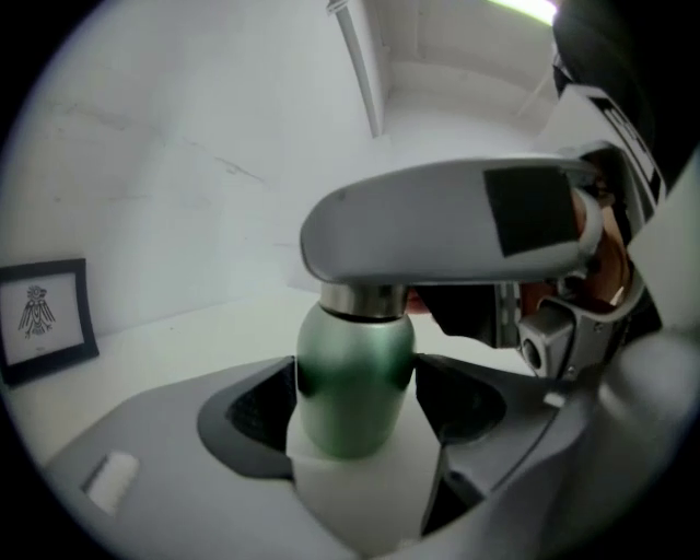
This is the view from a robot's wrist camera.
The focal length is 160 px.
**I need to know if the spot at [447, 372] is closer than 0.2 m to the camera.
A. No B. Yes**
B. Yes

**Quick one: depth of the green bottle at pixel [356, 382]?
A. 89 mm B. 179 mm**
A. 89 mm

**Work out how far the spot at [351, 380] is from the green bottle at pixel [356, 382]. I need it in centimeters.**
0.3 cm

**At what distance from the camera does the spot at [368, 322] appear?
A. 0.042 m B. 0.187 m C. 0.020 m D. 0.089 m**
D. 0.089 m

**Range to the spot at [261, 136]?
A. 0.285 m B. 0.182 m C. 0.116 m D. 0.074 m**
A. 0.285 m

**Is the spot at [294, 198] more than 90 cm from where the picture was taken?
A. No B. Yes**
A. No

